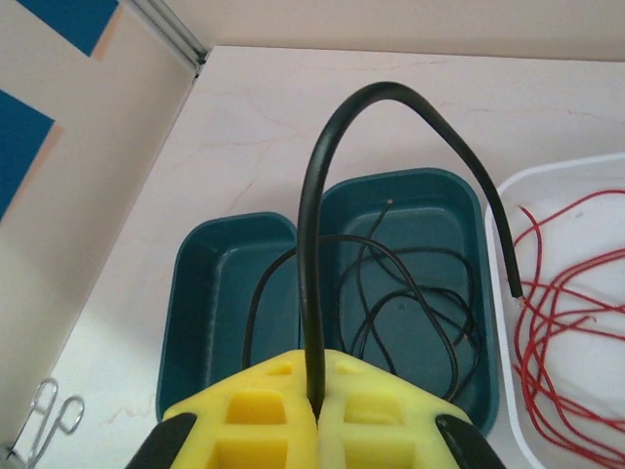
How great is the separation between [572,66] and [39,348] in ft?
2.671

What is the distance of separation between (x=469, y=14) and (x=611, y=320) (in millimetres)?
335

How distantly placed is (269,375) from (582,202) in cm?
37.4

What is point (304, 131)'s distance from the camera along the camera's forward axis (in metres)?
0.516

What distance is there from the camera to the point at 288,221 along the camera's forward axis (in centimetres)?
40.2

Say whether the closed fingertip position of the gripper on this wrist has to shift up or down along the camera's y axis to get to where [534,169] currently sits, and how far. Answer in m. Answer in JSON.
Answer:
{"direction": "up", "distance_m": 0.088}

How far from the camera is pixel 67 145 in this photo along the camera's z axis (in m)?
0.568

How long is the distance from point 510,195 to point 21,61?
0.606 meters

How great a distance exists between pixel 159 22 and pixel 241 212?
365 mm

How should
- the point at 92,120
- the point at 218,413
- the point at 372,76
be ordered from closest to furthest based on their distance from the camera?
the point at 218,413 < the point at 372,76 < the point at 92,120

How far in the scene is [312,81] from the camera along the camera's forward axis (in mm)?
538

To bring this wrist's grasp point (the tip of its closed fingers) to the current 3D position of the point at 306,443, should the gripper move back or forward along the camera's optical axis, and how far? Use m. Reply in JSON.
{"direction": "back", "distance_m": 0.037}

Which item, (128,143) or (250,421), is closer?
(250,421)

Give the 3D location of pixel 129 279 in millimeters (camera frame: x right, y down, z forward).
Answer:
(-267, 67, 563)

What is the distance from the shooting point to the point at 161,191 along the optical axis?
59.5 cm

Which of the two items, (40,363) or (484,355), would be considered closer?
(484,355)

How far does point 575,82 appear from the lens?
391 millimetres

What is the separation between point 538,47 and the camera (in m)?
0.418

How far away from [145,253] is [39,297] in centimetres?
18.9

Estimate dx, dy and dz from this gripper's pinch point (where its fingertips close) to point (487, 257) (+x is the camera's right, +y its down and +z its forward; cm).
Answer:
(14.4, -1.5, 22.0)

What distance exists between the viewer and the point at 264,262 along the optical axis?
472mm

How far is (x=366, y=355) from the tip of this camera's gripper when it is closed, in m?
0.314

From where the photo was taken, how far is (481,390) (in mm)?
325

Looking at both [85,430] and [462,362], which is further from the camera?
[85,430]

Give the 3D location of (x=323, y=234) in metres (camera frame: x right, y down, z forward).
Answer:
(0.014, -0.001, 0.410)

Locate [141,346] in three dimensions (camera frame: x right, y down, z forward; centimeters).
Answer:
(-22.9, 15.1, 51.5)

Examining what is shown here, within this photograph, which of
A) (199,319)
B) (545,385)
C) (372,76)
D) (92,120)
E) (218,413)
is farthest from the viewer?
(92,120)
